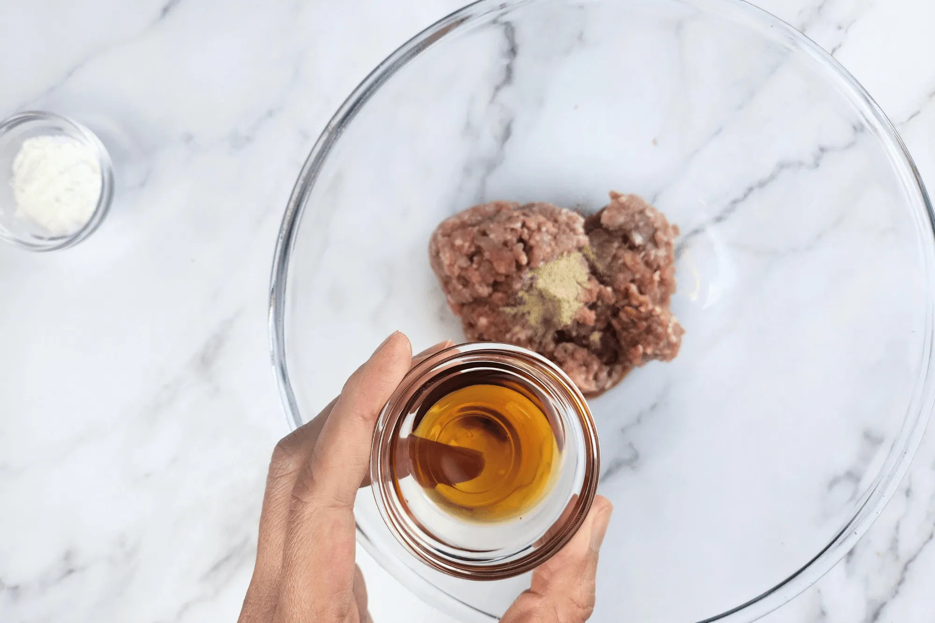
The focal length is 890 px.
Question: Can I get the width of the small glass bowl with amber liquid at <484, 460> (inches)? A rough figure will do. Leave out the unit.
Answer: 3

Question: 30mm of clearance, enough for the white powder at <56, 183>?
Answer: No

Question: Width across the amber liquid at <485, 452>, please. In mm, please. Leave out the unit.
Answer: 50

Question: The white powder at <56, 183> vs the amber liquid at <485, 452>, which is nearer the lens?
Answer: amber liquid

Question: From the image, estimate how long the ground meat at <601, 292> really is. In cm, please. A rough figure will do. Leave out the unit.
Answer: 10

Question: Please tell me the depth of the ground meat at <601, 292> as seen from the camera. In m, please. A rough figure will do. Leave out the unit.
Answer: 0.33

